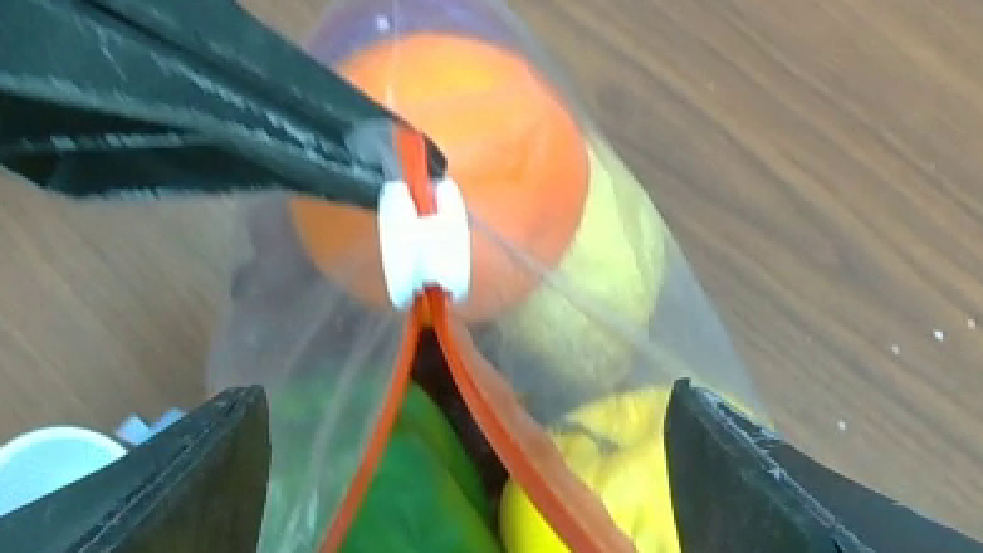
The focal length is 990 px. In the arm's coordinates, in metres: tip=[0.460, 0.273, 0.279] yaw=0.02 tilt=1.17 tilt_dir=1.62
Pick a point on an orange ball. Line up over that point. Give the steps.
Orange ball: at (506, 131)
Going straight down, the gripper lands at: (511, 516)
Offset right in the image: about 0.006 m
Offset up in the image: about 0.067 m
Image right, in the arm's axes = (cos(yaw), sin(yaw)) = (cos(0.02), sin(0.02)) = (1.000, 0.020)
Image up, in the arm's axes = (-sin(yaw), cos(yaw)) = (-0.020, 1.000)
Move = offset right * image right + offset up * image up = 0.006 * (1.000, 0.020) + 0.067 * (-0.020, 1.000) = (0.005, 0.067) m
New position = tip + move = (0.460, 0.273) + (0.005, 0.067) = (0.465, 0.340) m
Distance to move = sqrt(0.005^2 + 0.067^2) = 0.067 m
Lined up to begin with (within 0.02 m)? 0.067 >= 0.02, so no
